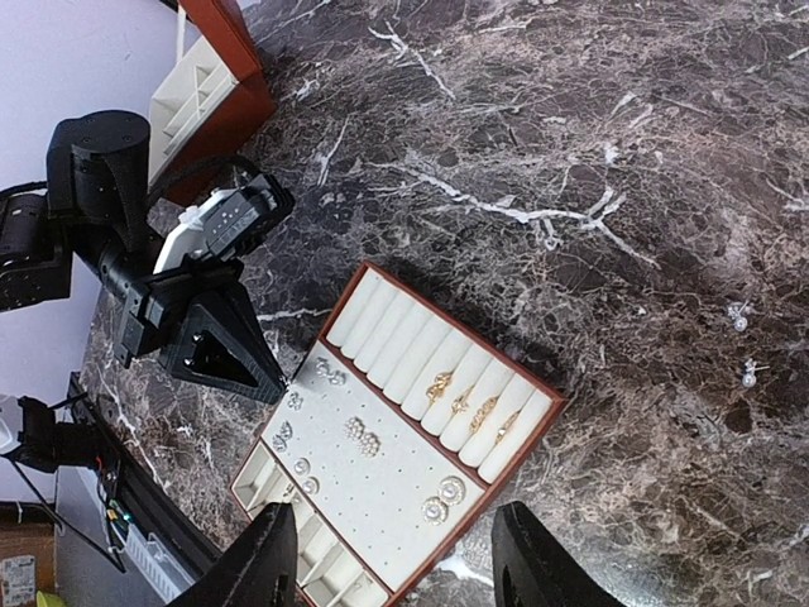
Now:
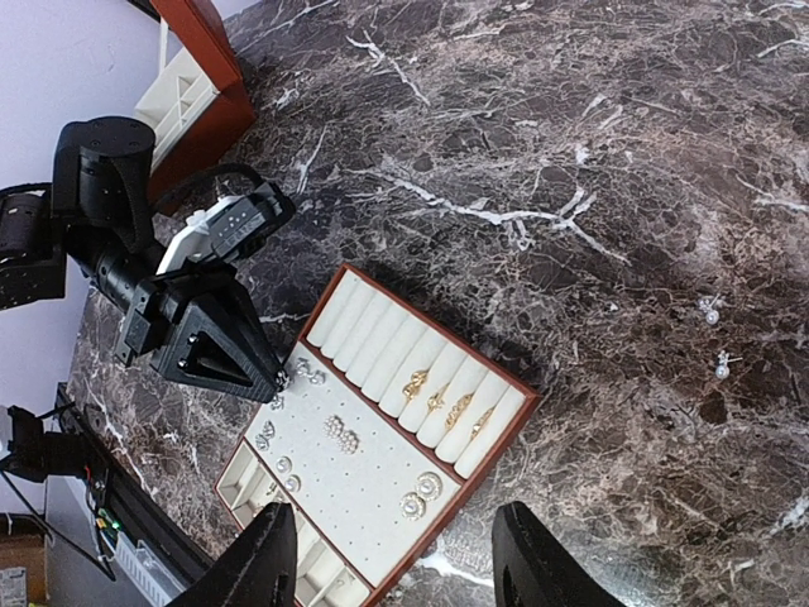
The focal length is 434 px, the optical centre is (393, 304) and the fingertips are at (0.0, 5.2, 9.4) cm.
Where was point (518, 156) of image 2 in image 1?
[546, 153]
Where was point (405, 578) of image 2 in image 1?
[422, 581]
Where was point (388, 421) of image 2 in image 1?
[411, 424]
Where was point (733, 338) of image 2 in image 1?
[760, 346]
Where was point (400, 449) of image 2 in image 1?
[422, 452]
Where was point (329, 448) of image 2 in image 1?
[349, 450]
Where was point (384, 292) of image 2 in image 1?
[406, 291]
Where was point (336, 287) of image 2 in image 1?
[358, 285]
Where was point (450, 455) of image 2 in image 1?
[474, 459]
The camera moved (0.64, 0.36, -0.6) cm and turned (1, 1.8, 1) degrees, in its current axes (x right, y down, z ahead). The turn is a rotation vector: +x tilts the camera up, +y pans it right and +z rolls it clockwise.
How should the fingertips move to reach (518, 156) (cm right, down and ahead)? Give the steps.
In image 1: (546, 153)
Lens distortion: too large to triangulate
Depth by eye: about 26.6 cm
Right of the camera: about 8.3 cm
Down from the camera: about -9.7 cm
Offset = (right, down, depth) - fingertips = (8.3, -9.7, 26.6) - (0.0, 5.2, 9.4) = (8.3, -14.9, 17.2) cm
Between the fingers? no
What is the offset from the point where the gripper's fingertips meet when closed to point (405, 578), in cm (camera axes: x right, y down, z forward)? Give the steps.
In image 1: (422, 581)
Lens distortion: too large to triangulate
Depth by eye: about 23.6 cm
Right of the camera: about 0.8 cm
Down from the camera: about 17.3 cm
Offset = (right, down, depth) - fingertips = (0.8, 17.3, 23.6) - (0.0, 5.2, 9.4) = (0.8, 12.1, 14.2) cm
Between the fingers? no
